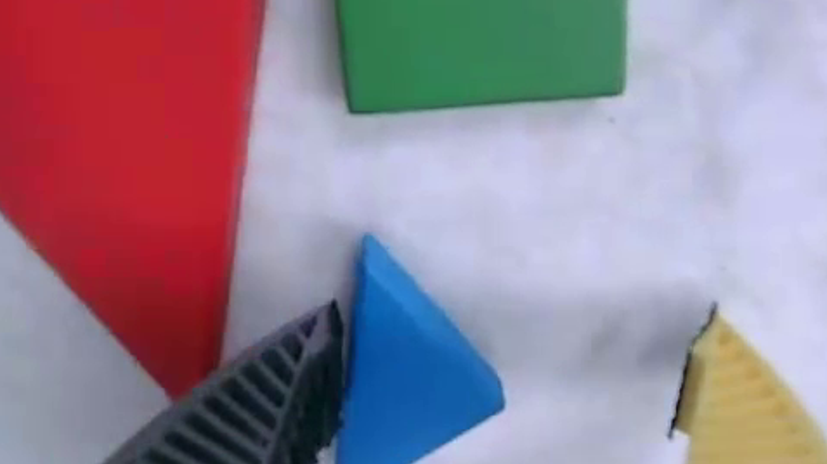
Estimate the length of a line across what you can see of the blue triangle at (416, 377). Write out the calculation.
Actual size ≈ 2.3 cm
Edges: (347, 370), (502, 387)
Size in pixels = sqrt((502 - 347)^2 + (387 - 370)^2) = 156 px
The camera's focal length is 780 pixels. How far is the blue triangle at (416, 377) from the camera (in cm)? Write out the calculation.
Distance from the camera = focal length * actual size / size in pixels = 780 * 2.3 / 156 = 11.5 cm
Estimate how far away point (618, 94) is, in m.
0.099
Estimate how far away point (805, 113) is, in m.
0.109
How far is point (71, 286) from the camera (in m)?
0.114
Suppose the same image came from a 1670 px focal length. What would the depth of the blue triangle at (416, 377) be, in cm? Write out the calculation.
Distance from the camera = focal length * actual size / size in pixels = 1670 * 2.3 / 156 = 24.6 cm
